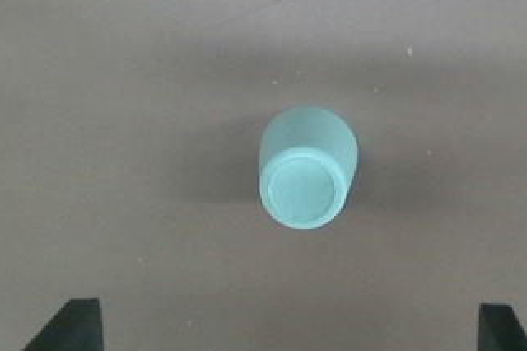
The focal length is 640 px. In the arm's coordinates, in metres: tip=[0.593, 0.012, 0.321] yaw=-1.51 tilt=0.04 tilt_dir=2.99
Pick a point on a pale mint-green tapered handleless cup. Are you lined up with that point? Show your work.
Pale mint-green tapered handleless cup: pixel (310, 154)
Where the gripper would land: (323, 100)
Gap right in the picture ≈ -0.007 m
Gap up in the picture ≈ -0.020 m
Picture right, in the arm's axes = (cos(yaw), sin(yaw)) = (cos(-1.51), sin(-1.51)) = (0.061, -0.998)
Picture up, in the arm's axes = (-sin(yaw), cos(yaw)) = (0.998, 0.061)
Move = gap right × picture right + gap up × picture up = -0.007 × (0.061, -0.998) + (-0.020) × (0.998, 0.061) = (-0.020, 0.006) m
Goal = tip + move = (0.593, 0.012) + (-0.020, 0.006) = (0.573, 0.018) m
Distance to move = √((-0.020)² + 0.006²) = 0.021 m
Lined up (within 0.02 m)? 0.021 ≥ 0.02, so no
